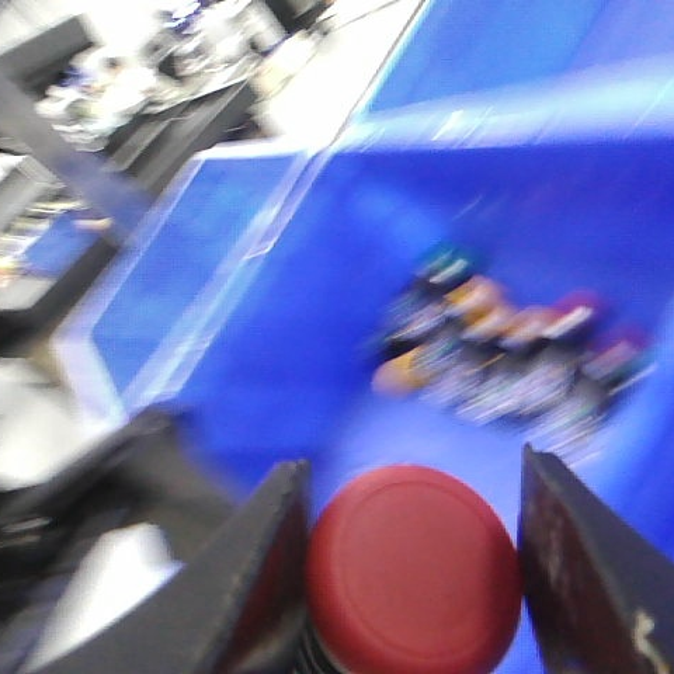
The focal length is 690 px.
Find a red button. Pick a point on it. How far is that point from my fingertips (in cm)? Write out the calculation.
Where the fingertips would meet: pixel (416, 509), depth ≈ 11.7 cm
Red button: pixel (413, 567), depth ≈ 10.5 cm
Forward = object depth - fingertip depth = 10.5 - 11.7 = -1.2 cm
Right of the fingertips ≈ -0.1 cm
Down from the fingertips ≈ 0.5 cm
Distance = √(forward² + right² + down²) = √((-1.2)² + (-0.1)² + 0.5²) = 1.3 cm
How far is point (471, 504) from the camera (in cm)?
11.4
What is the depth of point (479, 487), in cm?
43.0
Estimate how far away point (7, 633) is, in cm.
19.7
